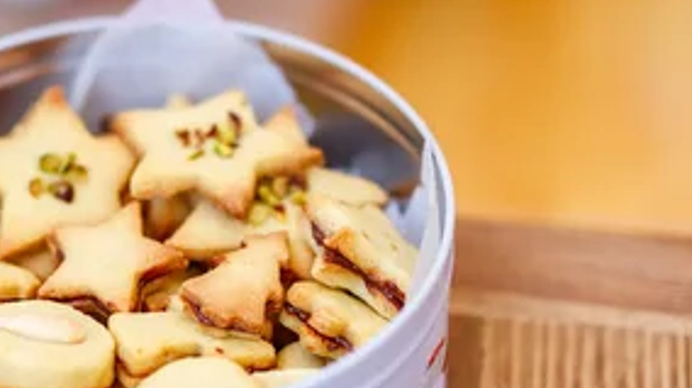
Compared with point (x=286, y=318), is point (x=671, y=98) farther from the camera? (yes/no)
Yes.

distance the round cookie with white icing at (x=42, y=352) and the golden brown cookie at (x=213, y=150)
[inches]
Somewhere around 4.0 inches.

What's the as-the-crow-flies distance from point (x=671, y=98) to point (x=286, y=318), in inches?
About 32.1 inches.

depth of the round cookie with white icing at (x=42, y=352)
[inches]
27.7 inches, roughly.

What's the length of the vector from point (x=57, y=167) to point (x=42, y=259), in inches?
Somewhere around 1.3 inches.

